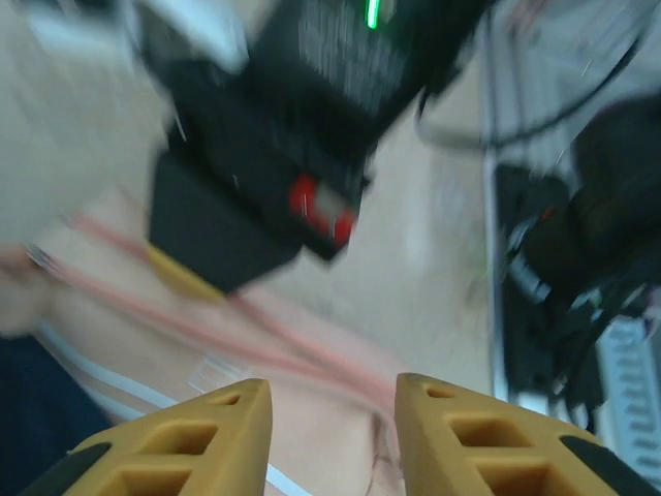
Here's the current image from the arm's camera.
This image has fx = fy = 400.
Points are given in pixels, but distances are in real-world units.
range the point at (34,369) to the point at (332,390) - 159 millimetres
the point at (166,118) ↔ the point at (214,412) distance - 280 millimetres
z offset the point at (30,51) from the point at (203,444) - 231 millimetres
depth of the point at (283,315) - 256 millimetres
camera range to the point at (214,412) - 73 millimetres
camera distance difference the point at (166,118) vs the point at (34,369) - 99 millimetres
